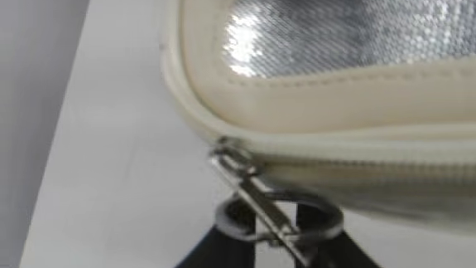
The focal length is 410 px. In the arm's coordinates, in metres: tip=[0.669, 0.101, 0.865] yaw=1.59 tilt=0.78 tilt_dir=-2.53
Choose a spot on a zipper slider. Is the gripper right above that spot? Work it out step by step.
Zipper slider: pixel (233, 160)
Where the gripper would land: (370, 223)
Offset right in the image ≈ 0.008 m (as if seen from straight overhead; perspective puts the point's pixel left of the landing spot)
Offset up in the image ≈ 0.015 m
Image right, in the arm's axes = (cos(yaw), sin(yaw)) = (cos(1.59), sin(1.59)) = (-0.019, 1.000)
Image up, in the arm's axes = (-sin(yaw), cos(yaw)) = (-1.000, -0.019)
Move = offset right · image right + offset up · image up = 0.008 · (-0.019, 1.000) + 0.015 · (-1.000, -0.019) = (-0.015, 0.008) m
Target = tip + move = (0.669, 0.101) + (-0.015, 0.008) = (0.654, 0.109) m
Length of the move = √((-0.015)² + 0.008²) = 0.017 m
Lined up (within 0.02 m)? 0.017 < 0.02, so yes
